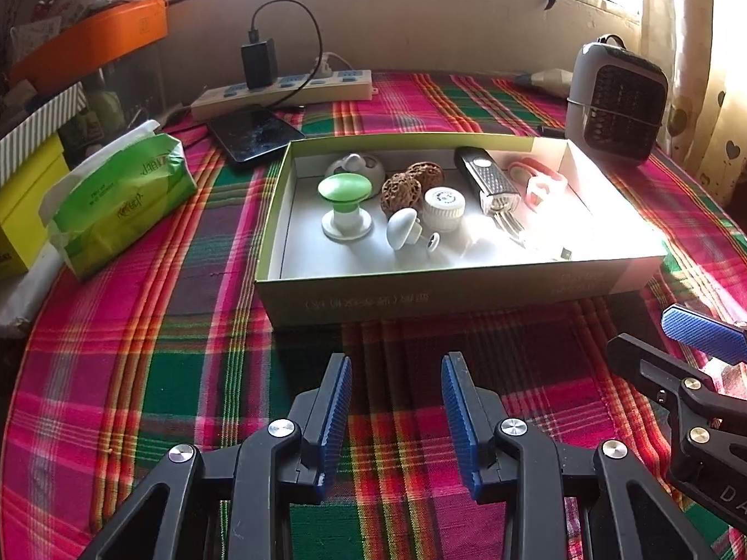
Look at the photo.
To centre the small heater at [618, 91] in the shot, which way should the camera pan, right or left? Right.
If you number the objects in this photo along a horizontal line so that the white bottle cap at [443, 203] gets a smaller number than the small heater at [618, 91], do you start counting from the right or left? Left.
